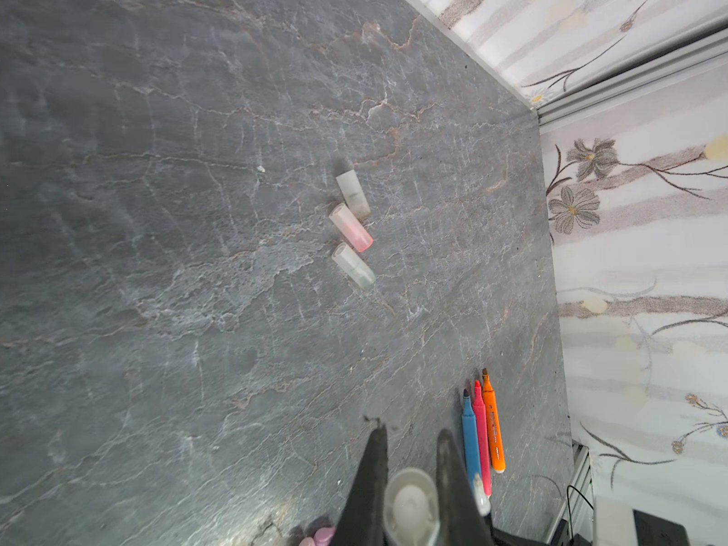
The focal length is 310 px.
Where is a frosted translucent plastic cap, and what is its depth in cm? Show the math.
Location: (410, 514)
Opposite edges: (384, 506), (437, 506)
Apparent span = 437 - 384 = 53 px
Actual span ~ 1.1 cm
Distance from the camera = focal length * actual span / apparent span = 310 * 1.1 / 53 = 6.4 cm
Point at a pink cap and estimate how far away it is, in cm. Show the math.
Location: (344, 219)
Opposite edges: (334, 208), (368, 248)
Apparent span = sqrt((368 - 334)**2 + (248 - 208)**2) = 52 px
Actual span ~ 3.8 cm
Distance from the camera = focal length * actual span / apparent span = 310 * 3.8 / 52 = 22.7 cm
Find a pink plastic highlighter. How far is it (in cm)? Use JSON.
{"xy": [477, 389], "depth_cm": 35.5}
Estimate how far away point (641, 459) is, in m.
0.648
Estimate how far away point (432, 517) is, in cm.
6.1
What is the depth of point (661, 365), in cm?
61.0
